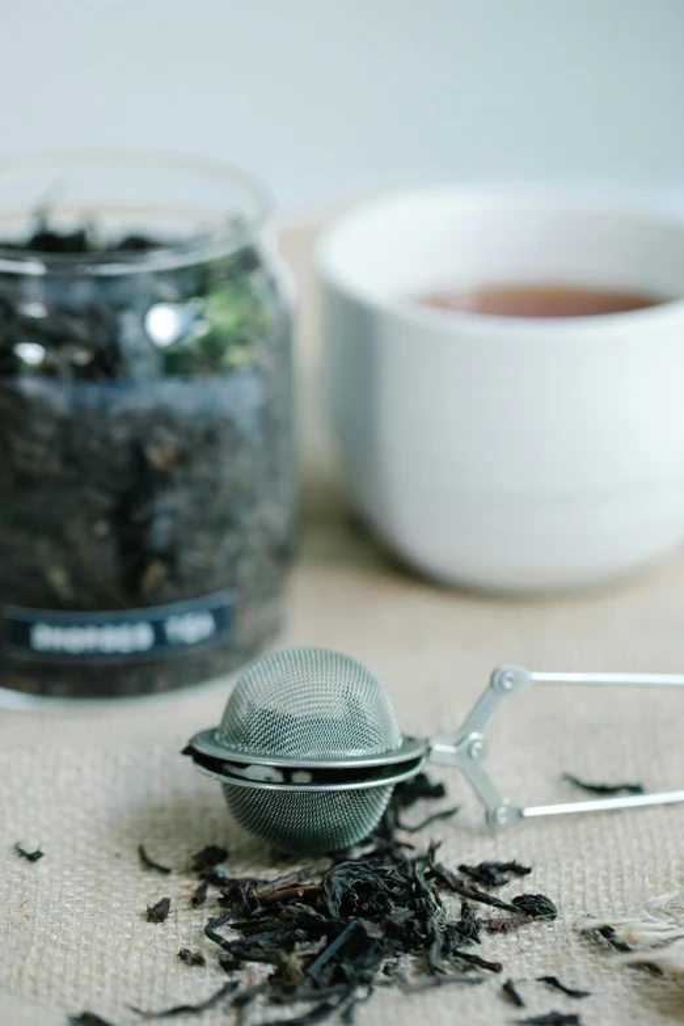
<question>Judging by the image, how wide do you think the mesh strainer ball located at (308, 751) is, in centimeters? Format: JSON</question>
<answer>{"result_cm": 4.4}</answer>
<question>Depth reading at the scattered tea leaf located at (190, 1008), in centimeters? Format: JSON</question>
<answer>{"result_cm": 45.9}</answer>
<question>Next, the distance between the dried tea leaf located at (603, 786) and the scattered tea leaf located at (190, 1008). Give it in centimeters. Format: JSON</question>
<answer>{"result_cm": 13.0}</answer>
<question>I'm curious how long the dried tea leaf located at (603, 786) is. Give it in centimeters. Format: JSON</question>
<answer>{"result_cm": 1.9}</answer>
<question>What is the true length of the scattered tea leaf located at (190, 1008), not its size in pixels, in centimeters? Format: JSON</question>
<answer>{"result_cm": 2.0}</answer>
